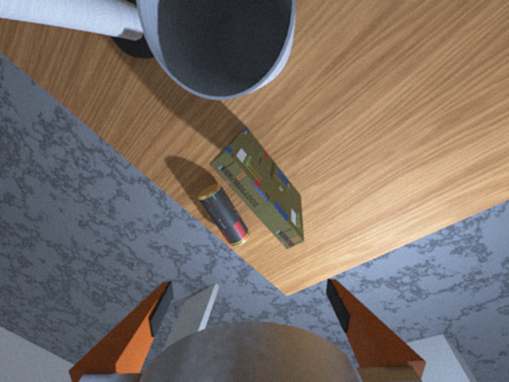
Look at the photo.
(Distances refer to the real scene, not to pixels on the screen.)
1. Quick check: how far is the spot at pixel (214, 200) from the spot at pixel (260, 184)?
Roughly 0.147m
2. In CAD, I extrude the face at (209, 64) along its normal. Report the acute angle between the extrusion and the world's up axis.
Roughly 89 deg
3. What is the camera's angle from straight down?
Roughly 30 deg
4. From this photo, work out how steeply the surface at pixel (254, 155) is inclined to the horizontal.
Roughly 90 deg
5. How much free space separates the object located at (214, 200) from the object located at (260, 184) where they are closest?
Roughly 0.080m
